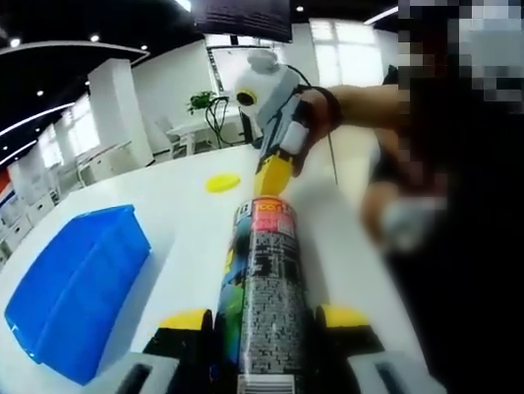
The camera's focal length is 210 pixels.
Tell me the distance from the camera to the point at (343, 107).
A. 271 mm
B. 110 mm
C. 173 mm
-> A
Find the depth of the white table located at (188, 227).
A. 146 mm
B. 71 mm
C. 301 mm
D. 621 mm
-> C
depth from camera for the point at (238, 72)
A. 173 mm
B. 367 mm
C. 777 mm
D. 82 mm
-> C
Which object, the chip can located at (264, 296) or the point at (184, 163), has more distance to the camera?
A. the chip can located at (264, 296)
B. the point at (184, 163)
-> B
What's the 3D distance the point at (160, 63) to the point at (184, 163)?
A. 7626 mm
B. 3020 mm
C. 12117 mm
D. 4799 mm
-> D
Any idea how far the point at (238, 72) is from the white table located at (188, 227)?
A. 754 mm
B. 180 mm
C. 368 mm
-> A
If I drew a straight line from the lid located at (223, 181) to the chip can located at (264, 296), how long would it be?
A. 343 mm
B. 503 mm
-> A
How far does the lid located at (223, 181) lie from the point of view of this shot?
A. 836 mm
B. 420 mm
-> B
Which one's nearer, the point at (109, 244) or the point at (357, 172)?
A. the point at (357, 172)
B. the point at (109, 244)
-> B
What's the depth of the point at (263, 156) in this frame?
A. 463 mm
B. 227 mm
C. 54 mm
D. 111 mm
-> B
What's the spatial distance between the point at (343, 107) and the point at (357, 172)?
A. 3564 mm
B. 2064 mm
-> B
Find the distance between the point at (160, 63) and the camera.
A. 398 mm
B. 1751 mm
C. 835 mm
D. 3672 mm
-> D
